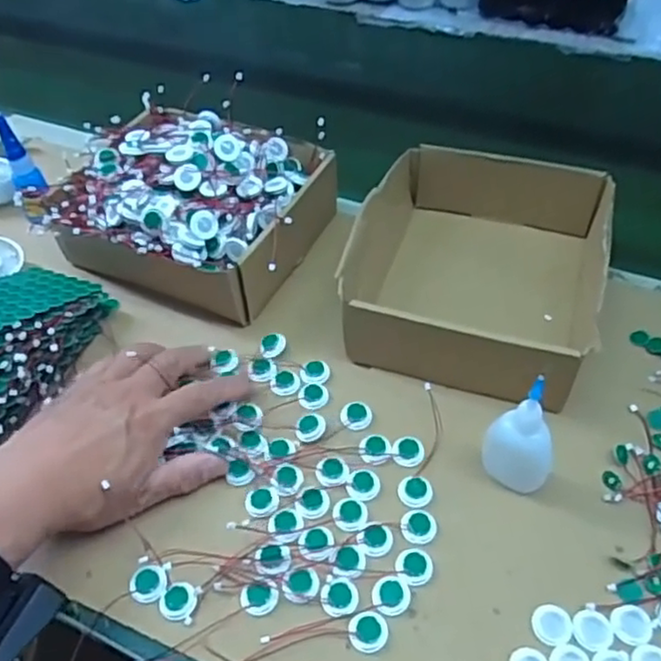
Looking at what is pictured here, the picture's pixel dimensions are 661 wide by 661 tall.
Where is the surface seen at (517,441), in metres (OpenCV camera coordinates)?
(0.118, 0.070, 0.418)

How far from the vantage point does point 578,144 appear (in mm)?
929

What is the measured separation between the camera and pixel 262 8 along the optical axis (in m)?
1.014

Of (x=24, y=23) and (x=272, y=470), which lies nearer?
(x=272, y=470)

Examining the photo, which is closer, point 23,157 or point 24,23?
point 23,157

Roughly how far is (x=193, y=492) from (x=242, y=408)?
0.240ft

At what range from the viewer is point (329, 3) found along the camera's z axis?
3.227 feet

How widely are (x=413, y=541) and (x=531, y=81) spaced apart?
28.28 inches

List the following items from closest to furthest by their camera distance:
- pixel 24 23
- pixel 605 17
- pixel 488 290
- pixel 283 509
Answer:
pixel 283 509, pixel 488 290, pixel 605 17, pixel 24 23

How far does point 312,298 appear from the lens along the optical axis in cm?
59.4

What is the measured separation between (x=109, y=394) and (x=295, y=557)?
0.172 m

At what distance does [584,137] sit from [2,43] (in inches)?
42.07

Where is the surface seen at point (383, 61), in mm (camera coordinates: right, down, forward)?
(79, -397, 978)

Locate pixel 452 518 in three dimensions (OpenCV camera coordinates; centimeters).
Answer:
(8.2, 12.6, 44.2)

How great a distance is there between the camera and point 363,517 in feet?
1.455

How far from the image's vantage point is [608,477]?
44.8cm

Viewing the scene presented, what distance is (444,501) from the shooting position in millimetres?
451

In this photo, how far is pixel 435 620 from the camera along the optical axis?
0.404 metres

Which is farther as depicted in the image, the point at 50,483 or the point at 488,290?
the point at 488,290

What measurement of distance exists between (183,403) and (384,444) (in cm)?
14.7

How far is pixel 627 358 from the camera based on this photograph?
523 millimetres

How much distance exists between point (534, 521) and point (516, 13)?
742 mm

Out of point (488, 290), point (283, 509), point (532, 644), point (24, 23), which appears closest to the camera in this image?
point (532, 644)
